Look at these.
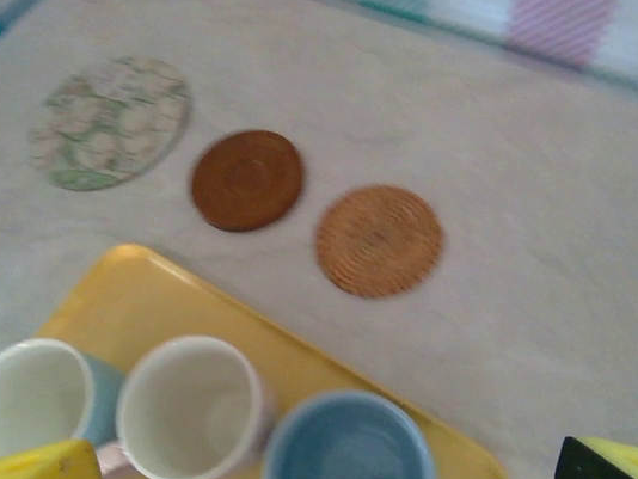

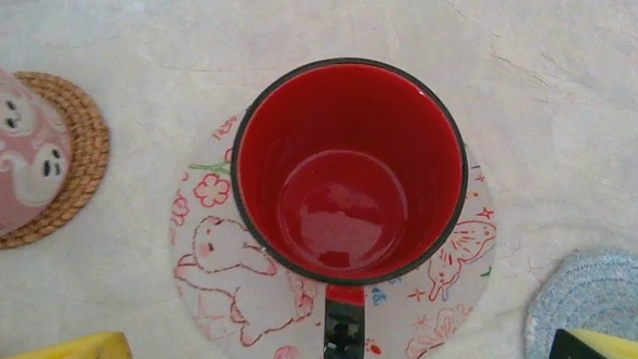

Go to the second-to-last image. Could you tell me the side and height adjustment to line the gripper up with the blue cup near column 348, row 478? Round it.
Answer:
Correction is 2 centimeters right and 19 centimeters down.
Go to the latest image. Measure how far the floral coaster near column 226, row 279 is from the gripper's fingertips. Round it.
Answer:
Approximately 15 centimeters.
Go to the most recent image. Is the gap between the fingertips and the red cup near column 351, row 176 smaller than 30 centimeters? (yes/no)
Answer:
yes
